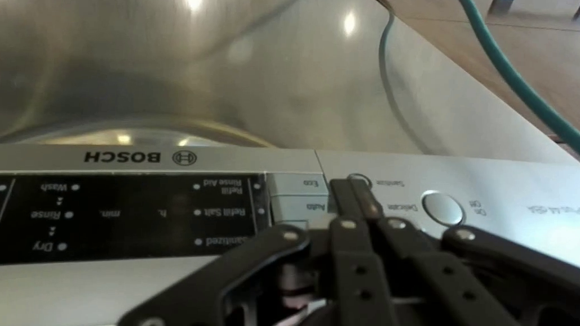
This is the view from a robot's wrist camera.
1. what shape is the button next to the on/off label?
round
2. closer to camera: the spot at pixel (60, 216) or the control strip at (234, 159)?
The spot at pixel (60, 216).
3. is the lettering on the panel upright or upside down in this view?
upside-down
4. how far away is the spot at pixel (145, 225) from the camera in this shot
Approx. 0.170 m.
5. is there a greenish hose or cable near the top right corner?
yes, there is
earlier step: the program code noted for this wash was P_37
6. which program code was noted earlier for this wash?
it was P_37
